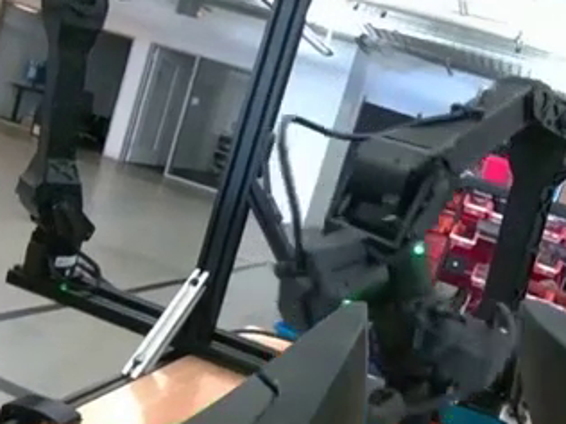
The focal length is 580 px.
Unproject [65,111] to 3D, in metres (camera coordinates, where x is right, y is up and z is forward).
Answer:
(-0.264, 0.124, 0.774)

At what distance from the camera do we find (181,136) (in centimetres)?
518.2

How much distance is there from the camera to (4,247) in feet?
12.267

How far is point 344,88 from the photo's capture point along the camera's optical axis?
15.738ft

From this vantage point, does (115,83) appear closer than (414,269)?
No

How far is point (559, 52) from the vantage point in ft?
13.845

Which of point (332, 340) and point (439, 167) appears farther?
point (439, 167)

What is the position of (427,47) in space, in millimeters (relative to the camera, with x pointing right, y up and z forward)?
(1168, 1335, 4562)

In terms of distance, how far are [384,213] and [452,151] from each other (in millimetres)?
74

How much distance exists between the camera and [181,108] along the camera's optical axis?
16.956ft

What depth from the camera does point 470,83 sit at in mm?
4531

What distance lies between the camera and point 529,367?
93 mm

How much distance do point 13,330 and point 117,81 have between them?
10.042 ft

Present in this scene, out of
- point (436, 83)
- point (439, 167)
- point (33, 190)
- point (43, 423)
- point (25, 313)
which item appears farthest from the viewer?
point (436, 83)

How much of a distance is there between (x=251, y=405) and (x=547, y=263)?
91.47 inches

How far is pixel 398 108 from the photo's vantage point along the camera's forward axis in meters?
4.684

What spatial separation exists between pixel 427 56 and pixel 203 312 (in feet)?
14.071

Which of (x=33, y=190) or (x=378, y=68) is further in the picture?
(x=378, y=68)

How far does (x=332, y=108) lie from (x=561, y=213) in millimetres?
2935

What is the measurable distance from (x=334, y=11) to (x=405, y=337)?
4680mm

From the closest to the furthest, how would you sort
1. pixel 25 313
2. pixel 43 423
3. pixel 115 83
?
1. pixel 43 423
2. pixel 25 313
3. pixel 115 83

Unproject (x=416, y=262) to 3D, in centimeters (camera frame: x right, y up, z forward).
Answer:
(10.3, -3.9, 43.5)

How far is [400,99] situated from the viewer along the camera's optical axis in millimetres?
4679
